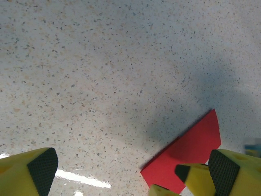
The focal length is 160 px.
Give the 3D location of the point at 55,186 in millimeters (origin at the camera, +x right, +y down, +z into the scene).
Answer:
(-92, 108, 191)

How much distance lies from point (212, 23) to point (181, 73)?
0.116 metres

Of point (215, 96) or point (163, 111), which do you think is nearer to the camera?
point (163, 111)

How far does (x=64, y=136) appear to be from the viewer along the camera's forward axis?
190 millimetres

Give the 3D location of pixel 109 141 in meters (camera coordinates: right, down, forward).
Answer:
(-0.029, 0.060, 0.218)

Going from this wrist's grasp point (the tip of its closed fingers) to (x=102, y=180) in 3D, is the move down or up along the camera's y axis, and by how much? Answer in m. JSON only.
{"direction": "down", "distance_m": 0.081}

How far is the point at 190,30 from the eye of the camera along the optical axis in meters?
0.263

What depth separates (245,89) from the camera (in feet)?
1.201

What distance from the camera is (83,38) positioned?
186mm

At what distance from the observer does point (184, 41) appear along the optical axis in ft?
0.855

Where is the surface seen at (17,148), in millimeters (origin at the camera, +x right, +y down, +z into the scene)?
(-120, 55, 168)

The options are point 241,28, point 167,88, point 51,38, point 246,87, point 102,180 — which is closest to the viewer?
point 51,38

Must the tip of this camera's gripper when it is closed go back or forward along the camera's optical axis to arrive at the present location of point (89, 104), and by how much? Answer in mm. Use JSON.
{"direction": "forward", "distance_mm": 106}

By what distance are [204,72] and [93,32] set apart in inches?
8.31

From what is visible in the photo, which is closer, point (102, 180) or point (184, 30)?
point (102, 180)

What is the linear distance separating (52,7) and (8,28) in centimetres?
4.8

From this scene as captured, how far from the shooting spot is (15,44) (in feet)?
0.515

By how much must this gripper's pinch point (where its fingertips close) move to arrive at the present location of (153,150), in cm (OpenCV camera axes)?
(3.6, 5.1, 16.4)

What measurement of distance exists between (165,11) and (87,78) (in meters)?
0.153

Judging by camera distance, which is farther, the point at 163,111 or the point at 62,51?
the point at 163,111

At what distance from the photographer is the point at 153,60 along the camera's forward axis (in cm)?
23.6

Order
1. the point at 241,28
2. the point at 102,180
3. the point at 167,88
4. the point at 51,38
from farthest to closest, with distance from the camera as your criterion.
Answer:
the point at 241,28, the point at 167,88, the point at 102,180, the point at 51,38

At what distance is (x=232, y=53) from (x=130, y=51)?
0.790 ft

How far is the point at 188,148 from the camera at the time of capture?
11.69 inches

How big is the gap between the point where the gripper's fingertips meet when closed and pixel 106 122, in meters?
0.124

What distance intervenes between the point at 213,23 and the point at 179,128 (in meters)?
0.201

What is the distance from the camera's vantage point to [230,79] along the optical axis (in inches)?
13.09
